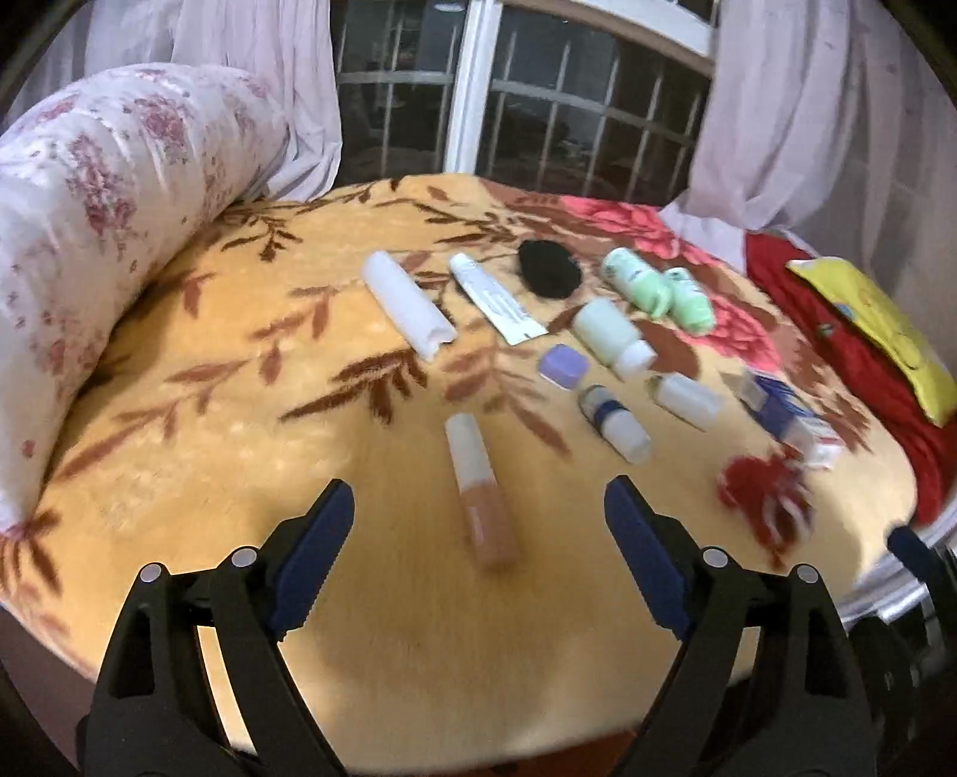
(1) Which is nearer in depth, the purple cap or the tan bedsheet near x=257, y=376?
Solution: The closer one is the tan bedsheet.
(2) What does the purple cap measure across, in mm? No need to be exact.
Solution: Close to 32 mm.
